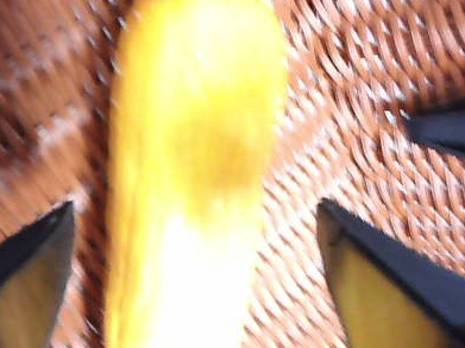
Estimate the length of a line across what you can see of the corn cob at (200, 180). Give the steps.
Actual size ≈ 5.3 cm
Opposite edges: (109, 176), (262, 184)
Size in pixels = √((262 − 109)² + (184 − 176)²) = 153 px
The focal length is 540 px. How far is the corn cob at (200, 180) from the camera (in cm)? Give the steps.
Distance from the camera = focal length × actual size ÷ size in pixels = 540 × 5.3 ÷ 153 = 18.7 cm
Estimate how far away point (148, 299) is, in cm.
17.9
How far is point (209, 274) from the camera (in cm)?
18.2
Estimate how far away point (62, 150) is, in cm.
19.8
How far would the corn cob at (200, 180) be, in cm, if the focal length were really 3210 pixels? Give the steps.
Distance from the camera = focal length × actual size ÷ size in pixels = 3210 × 5.3 ÷ 153 = 111.2 cm
